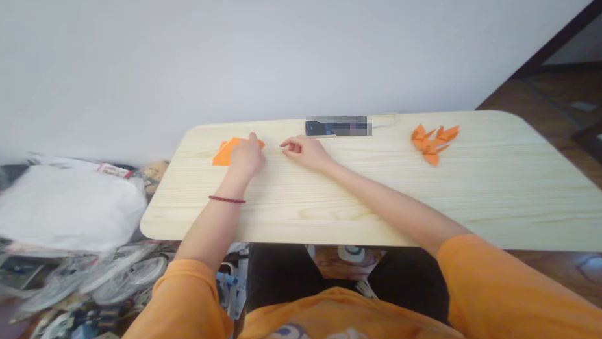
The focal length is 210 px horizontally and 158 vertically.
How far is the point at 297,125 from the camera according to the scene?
521 mm

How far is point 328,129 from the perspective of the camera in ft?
1.605

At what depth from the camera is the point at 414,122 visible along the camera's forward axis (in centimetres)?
50.5

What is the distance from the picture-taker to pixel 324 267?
2.866 feet

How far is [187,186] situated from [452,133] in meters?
0.573

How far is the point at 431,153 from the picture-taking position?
443 mm

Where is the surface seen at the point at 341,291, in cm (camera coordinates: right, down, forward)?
(7.8, 31.8, 40.6)

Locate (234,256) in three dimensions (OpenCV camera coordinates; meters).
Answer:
(-0.293, 0.512, 0.871)

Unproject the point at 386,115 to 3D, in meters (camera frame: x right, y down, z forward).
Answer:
(0.201, -0.172, 0.528)

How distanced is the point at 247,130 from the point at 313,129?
16.9cm

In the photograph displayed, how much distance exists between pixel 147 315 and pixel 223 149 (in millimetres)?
397

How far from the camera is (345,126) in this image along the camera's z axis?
0.481 meters

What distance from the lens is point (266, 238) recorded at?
1.080 feet

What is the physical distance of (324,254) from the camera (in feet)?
3.073

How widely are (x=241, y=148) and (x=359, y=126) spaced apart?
0.268 metres

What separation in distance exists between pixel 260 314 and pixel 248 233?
20.4 centimetres

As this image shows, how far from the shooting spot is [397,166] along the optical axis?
0.424 m
